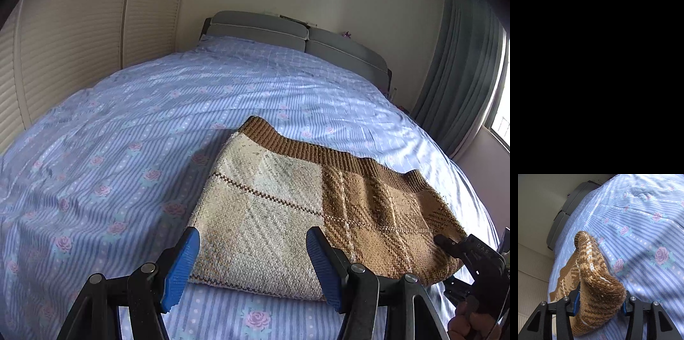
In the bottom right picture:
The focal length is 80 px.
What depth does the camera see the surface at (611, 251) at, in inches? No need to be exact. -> I'd say 6 inches.
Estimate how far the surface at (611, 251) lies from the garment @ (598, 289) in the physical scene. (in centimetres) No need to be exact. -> Somewhere around 9 centimetres.
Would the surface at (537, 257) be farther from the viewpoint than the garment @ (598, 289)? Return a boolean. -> True
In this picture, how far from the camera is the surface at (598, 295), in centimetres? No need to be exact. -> It's 6 centimetres away.
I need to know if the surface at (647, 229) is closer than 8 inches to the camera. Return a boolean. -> True
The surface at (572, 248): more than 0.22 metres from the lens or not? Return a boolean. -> True
